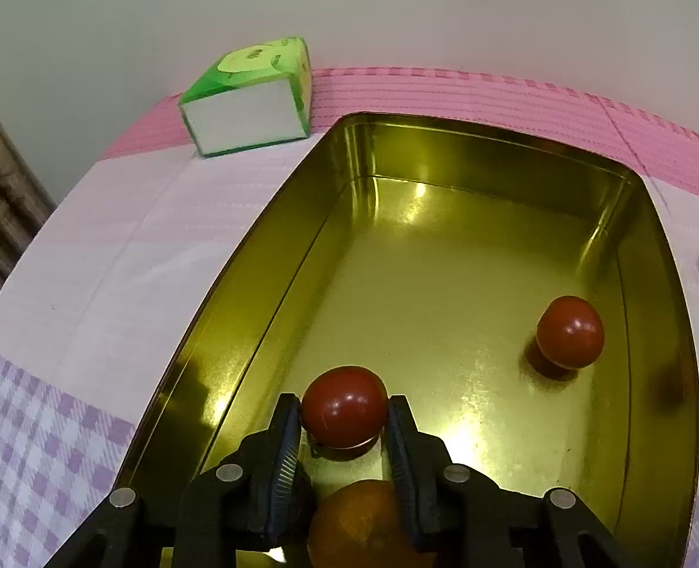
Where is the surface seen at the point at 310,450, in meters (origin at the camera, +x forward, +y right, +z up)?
(0.128, -0.015, -0.065)

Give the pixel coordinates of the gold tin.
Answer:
(648,243)

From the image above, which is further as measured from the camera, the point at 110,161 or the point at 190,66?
the point at 190,66

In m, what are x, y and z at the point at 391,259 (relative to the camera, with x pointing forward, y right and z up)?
(0.183, 0.022, 0.013)

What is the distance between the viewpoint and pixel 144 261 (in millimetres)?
210

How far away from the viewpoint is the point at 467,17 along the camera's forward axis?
11.36 inches

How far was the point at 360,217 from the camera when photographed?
0.205 metres

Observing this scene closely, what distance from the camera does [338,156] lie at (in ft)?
0.636

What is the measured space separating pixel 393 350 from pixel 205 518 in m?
0.108

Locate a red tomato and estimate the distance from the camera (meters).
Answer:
(345, 405), 0.105 meters

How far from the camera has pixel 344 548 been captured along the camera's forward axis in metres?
0.080

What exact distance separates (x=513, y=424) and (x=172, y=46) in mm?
543

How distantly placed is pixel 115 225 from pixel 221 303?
19.3 cm

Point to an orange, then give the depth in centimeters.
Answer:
(368, 543), 8.0 centimeters

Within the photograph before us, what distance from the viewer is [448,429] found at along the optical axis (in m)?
0.128

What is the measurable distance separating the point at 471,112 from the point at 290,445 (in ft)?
0.986

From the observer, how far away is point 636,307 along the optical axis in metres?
0.133

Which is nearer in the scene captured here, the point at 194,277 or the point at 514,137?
the point at 514,137

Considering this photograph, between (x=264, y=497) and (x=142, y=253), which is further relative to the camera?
(x=142, y=253)

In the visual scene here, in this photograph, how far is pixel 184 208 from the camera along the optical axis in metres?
0.239
